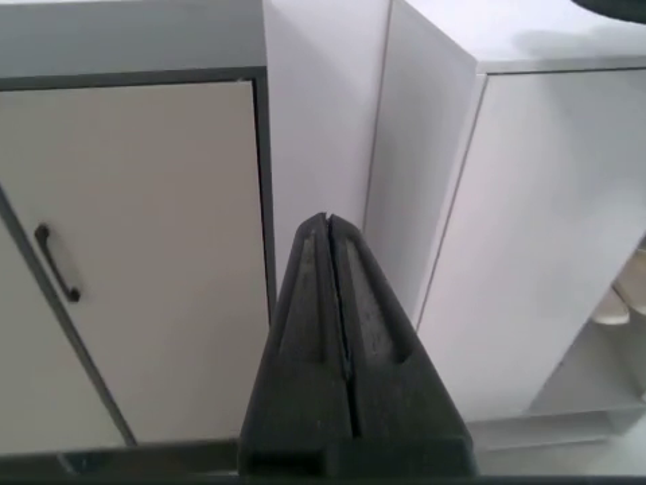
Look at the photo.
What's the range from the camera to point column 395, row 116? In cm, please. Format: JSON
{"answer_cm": 55.6}
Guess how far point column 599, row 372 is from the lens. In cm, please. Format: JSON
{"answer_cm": 83.0}
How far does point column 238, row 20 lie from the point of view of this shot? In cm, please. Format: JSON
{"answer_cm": 39.7}
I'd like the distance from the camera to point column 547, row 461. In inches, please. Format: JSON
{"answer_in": 33.4}
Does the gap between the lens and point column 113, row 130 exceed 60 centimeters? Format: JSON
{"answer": false}
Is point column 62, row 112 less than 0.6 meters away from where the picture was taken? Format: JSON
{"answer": true}
